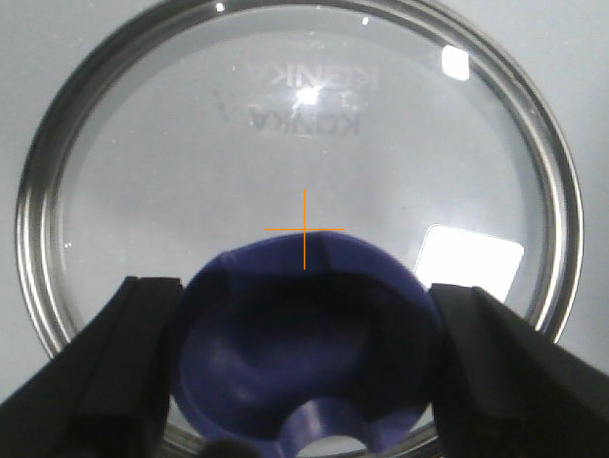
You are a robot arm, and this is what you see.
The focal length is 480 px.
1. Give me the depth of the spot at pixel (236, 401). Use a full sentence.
The camera is separated from the spot at pixel (236, 401) by 0.10 m.
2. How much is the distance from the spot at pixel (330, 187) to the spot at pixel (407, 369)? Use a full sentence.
The distance from the spot at pixel (330, 187) to the spot at pixel (407, 369) is 0.07 m.
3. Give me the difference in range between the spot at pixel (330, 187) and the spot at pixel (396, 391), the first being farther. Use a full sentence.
Along the optical axis, the spot at pixel (330, 187) is offset behind the spot at pixel (396, 391) by 0.06 m.
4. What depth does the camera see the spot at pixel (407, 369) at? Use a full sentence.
From the viewpoint of this photo, the spot at pixel (407, 369) is 0.10 m away.
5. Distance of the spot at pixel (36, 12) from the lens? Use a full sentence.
The camera sees the spot at pixel (36, 12) at a depth of 0.14 m.
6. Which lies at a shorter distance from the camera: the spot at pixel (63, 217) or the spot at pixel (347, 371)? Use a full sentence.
Between the spot at pixel (63, 217) and the spot at pixel (347, 371), the one that comes first in depth is the spot at pixel (347, 371).
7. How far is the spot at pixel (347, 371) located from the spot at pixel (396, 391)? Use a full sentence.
The real-world distance between the spot at pixel (347, 371) and the spot at pixel (396, 391) is approximately 0.01 m.
